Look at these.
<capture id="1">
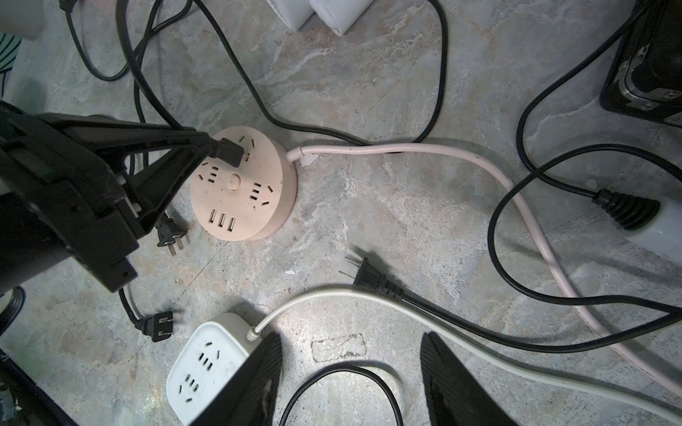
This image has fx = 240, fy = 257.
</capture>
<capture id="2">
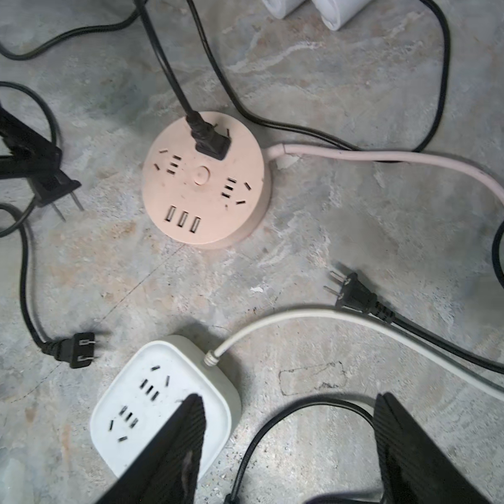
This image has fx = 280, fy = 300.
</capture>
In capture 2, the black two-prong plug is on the right.
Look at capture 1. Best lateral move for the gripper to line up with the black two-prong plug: left.
